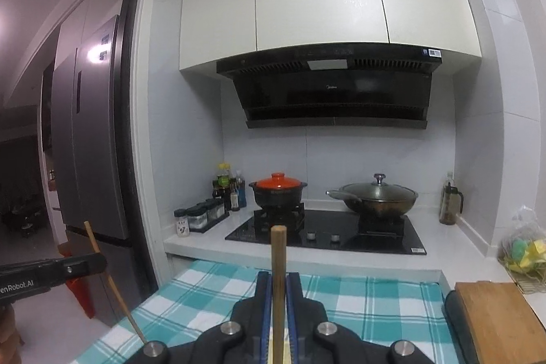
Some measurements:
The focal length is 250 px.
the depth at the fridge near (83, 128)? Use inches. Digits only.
35.1
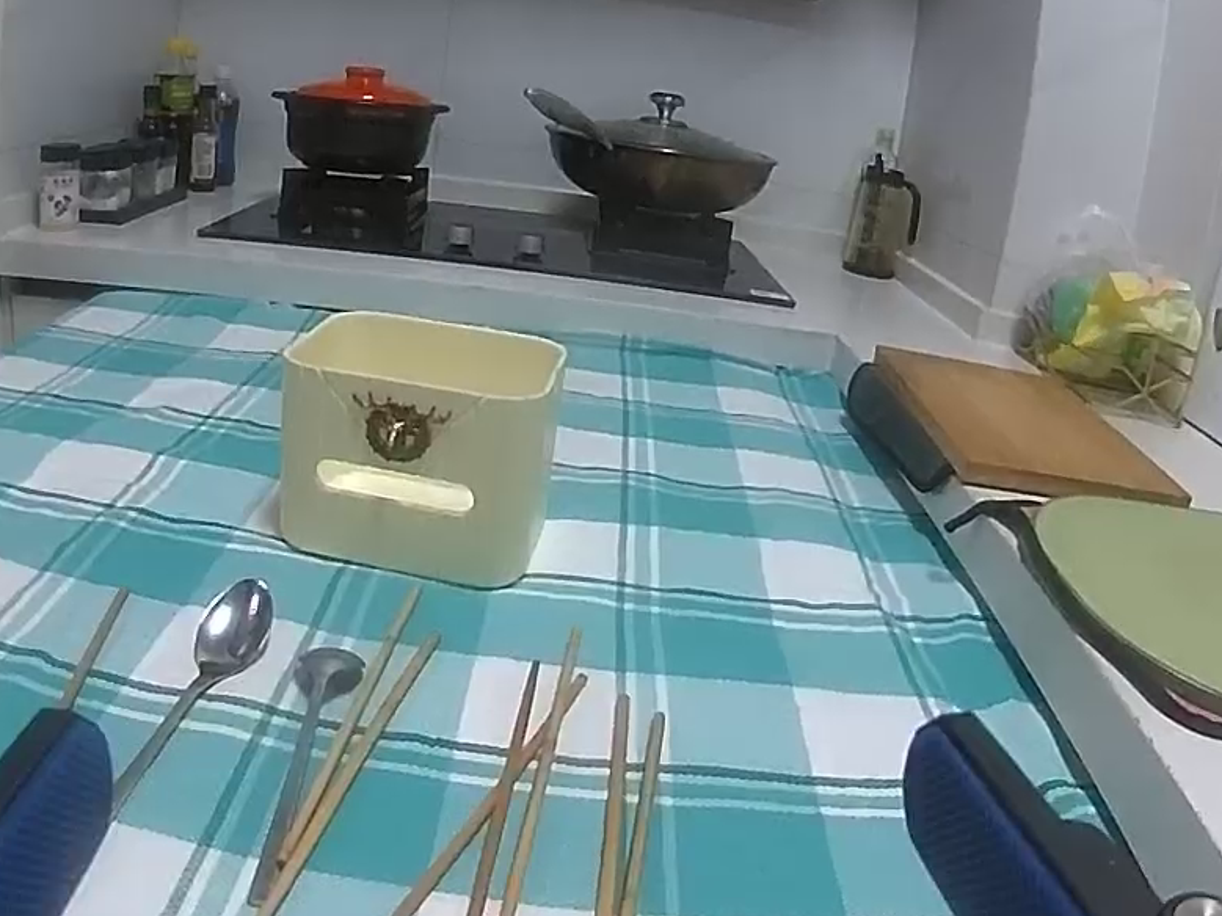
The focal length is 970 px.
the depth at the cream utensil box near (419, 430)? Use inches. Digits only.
21.5
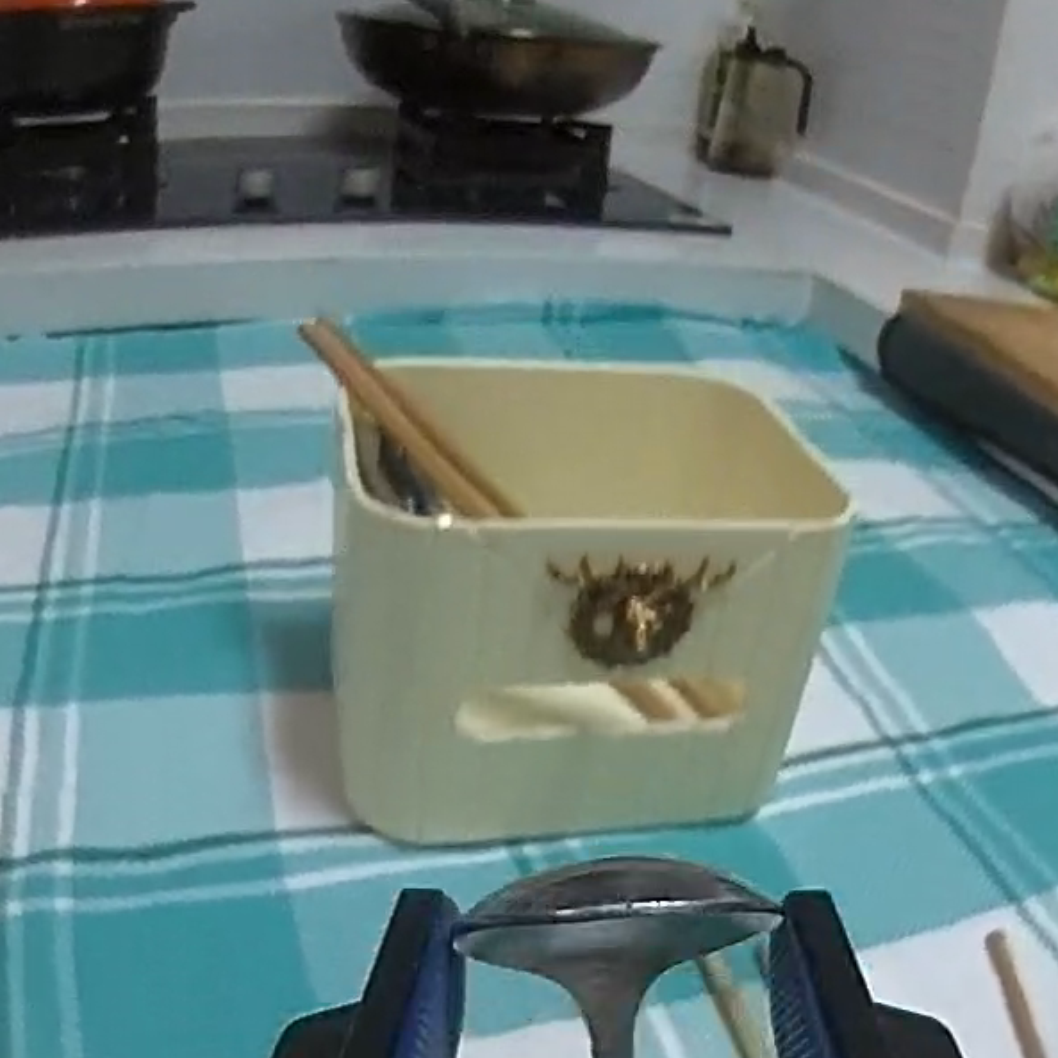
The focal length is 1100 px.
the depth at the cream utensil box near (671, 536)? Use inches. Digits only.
12.4
